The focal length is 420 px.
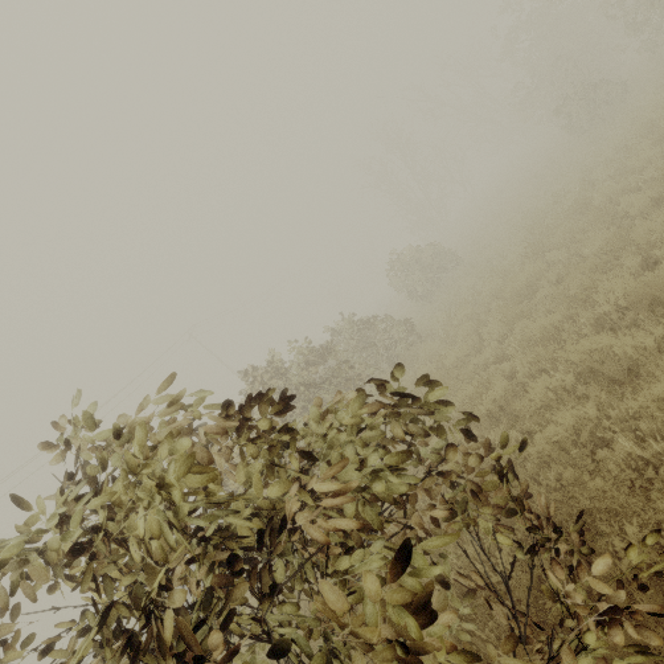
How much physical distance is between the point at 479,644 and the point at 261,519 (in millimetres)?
2682

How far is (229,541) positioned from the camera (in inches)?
90.0

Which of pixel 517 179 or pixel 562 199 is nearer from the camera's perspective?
pixel 562 199

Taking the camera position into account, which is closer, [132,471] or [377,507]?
[132,471]

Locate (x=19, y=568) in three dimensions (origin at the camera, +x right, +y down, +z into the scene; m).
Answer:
(-1.50, 1.13, 1.94)

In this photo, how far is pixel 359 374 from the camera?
35.4ft

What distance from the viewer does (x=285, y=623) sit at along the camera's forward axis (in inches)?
105

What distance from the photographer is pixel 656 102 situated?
1151 cm

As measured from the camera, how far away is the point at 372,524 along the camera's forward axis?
2.29 m

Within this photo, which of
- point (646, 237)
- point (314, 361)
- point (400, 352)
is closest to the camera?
point (646, 237)

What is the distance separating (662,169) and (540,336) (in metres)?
3.47

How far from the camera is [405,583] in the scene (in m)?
1.61

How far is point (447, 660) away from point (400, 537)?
31.7 inches

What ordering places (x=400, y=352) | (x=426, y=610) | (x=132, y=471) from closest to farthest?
(x=426, y=610) → (x=132, y=471) → (x=400, y=352)

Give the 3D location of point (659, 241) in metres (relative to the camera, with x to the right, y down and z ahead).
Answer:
(4.75, -1.31, 6.42)

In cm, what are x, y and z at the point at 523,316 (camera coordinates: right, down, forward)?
(360, -27, 821)

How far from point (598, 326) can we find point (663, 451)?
2.91 meters

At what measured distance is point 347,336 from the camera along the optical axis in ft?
45.9

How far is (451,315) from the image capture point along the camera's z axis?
13.3 meters

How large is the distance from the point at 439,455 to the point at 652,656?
1.68 m

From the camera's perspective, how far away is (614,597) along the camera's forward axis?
7.54 ft

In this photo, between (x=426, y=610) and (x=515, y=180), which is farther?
(x=515, y=180)

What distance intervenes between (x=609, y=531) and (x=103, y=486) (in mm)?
3485
